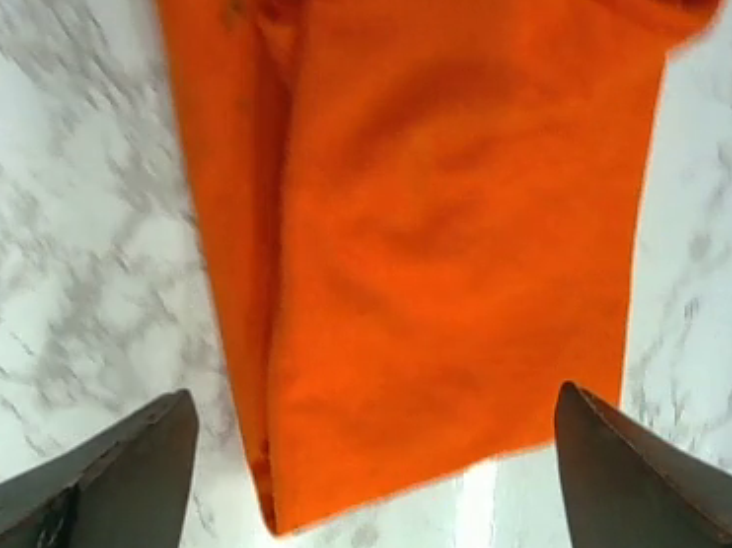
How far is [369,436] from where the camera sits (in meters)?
0.269

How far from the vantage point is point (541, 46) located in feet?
0.747

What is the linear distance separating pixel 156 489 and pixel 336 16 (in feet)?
0.452

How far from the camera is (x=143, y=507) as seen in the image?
0.115m

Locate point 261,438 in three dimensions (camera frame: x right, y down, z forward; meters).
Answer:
(-0.037, 0.058, 0.271)

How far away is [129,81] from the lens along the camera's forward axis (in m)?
0.222

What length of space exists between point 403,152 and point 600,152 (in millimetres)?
85

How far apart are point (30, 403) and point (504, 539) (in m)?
0.228

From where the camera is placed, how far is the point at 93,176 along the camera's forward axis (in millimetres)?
228

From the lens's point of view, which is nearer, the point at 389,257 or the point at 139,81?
the point at 139,81

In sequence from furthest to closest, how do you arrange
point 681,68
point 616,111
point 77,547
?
1. point 681,68
2. point 616,111
3. point 77,547

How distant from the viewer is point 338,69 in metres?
0.215

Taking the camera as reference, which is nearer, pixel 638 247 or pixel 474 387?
pixel 474 387

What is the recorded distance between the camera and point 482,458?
11.77 inches

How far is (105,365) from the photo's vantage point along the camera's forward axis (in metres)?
0.252

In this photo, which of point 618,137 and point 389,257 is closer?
point 389,257

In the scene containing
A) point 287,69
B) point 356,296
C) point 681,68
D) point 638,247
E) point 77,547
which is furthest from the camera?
point 638,247

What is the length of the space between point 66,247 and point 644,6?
182mm

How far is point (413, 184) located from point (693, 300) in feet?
0.588

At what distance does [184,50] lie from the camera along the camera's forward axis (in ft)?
0.708

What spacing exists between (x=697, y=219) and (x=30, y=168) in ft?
0.861

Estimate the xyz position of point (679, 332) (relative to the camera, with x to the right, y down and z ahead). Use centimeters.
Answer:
(14.6, 2.7, 35.6)

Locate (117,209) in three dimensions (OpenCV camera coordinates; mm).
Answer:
(-75, -19, 235)
